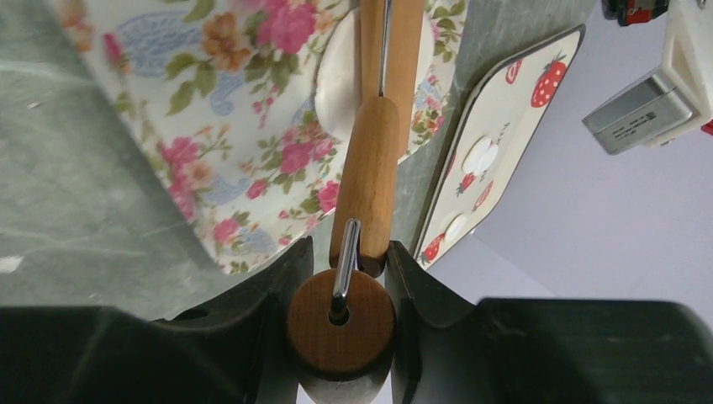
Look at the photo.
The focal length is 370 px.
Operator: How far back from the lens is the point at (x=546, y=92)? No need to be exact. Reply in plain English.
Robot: Approximately 21 inches.
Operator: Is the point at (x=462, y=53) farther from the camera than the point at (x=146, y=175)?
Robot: yes
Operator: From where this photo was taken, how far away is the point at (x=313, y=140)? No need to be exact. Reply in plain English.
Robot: The depth is 9 inches.
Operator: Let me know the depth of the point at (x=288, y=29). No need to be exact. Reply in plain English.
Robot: Around 7 inches.
